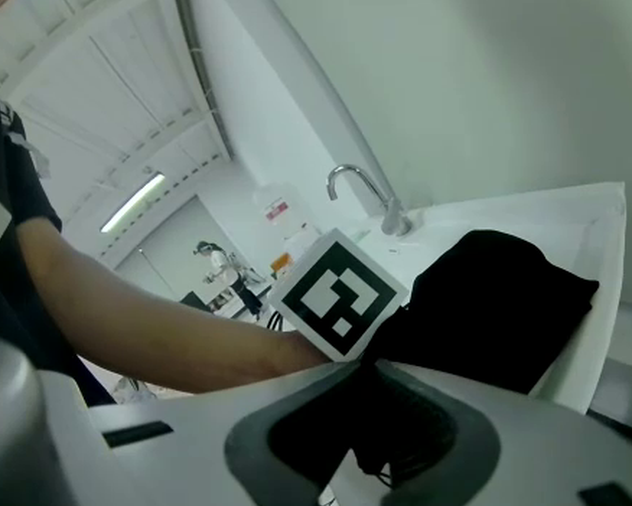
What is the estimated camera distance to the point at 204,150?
3670 millimetres

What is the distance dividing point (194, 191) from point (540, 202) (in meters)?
4.93

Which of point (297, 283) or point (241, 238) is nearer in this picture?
point (297, 283)

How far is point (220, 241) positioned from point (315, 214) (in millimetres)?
3220

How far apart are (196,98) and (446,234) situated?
9.153 ft

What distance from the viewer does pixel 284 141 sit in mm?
1131

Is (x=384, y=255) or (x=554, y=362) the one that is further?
(x=384, y=255)

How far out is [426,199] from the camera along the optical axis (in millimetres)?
689

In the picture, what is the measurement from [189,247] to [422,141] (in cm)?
456.1

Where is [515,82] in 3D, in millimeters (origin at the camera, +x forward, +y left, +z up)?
(235, -354, 334)

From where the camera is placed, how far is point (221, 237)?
422.0 cm

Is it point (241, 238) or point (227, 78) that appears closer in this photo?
point (227, 78)

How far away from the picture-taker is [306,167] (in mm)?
1093

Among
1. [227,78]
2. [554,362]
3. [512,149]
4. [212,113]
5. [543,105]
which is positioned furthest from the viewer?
[212,113]

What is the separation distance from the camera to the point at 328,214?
1.31 meters

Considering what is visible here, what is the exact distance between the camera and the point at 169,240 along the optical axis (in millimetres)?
4107

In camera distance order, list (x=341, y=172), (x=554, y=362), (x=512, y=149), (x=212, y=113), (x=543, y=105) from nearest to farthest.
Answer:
(x=554, y=362)
(x=543, y=105)
(x=512, y=149)
(x=341, y=172)
(x=212, y=113)

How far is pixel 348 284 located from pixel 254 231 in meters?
4.29

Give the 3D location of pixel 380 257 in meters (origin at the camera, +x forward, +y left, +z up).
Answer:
(0.645, -0.194, -0.014)

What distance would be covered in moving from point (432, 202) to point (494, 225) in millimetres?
379

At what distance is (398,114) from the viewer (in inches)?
21.74

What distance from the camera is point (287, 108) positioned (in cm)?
82.3

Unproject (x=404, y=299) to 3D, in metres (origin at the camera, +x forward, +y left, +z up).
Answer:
(0.127, -0.054, -0.030)
